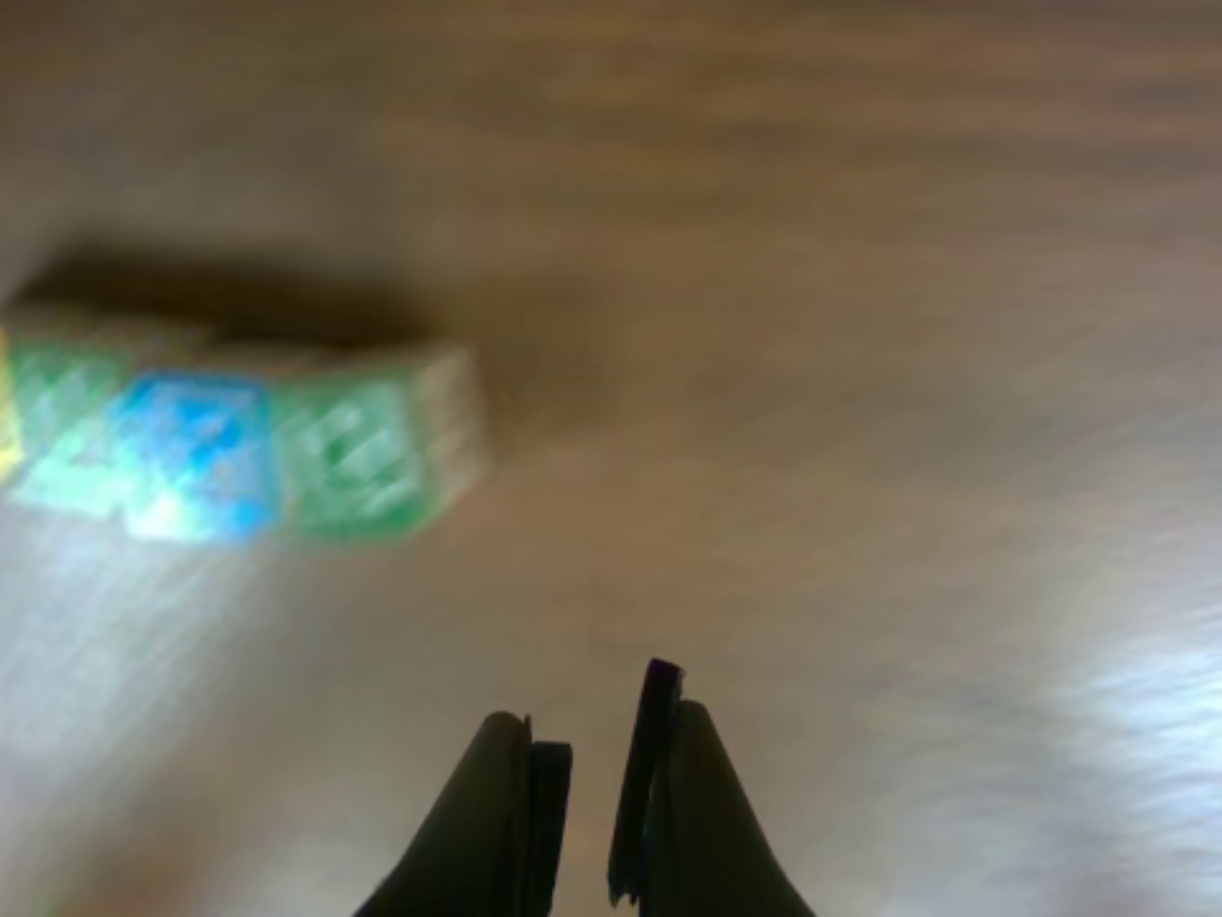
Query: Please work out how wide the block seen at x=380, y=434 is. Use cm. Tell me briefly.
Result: 4.4 centimetres wide.
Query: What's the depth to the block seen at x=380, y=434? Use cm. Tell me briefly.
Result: 15.3 centimetres from the camera.
